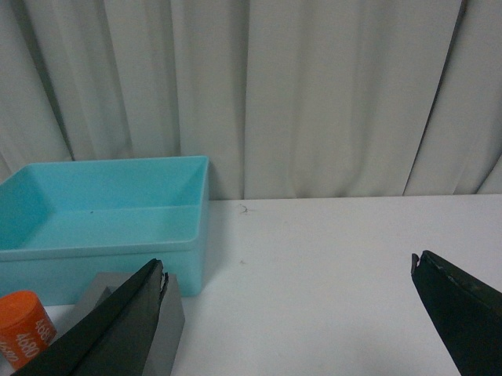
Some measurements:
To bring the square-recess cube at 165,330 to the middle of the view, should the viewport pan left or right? Left
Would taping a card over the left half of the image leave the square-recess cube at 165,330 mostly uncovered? No
